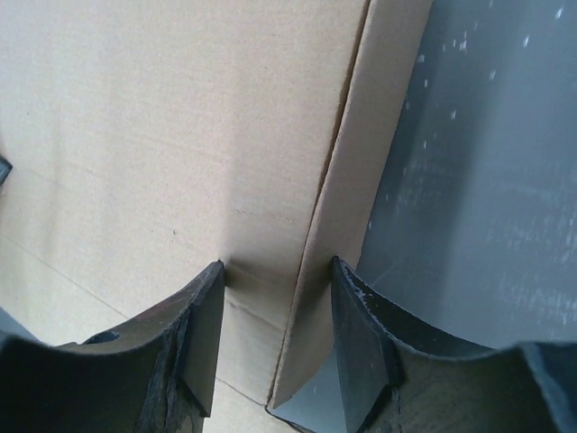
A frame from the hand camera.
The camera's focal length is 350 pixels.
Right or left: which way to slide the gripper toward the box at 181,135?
Left
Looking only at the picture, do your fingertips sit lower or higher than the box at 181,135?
Lower
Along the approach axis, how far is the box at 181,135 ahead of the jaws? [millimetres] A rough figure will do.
Around 54 mm
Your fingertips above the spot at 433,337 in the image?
Yes
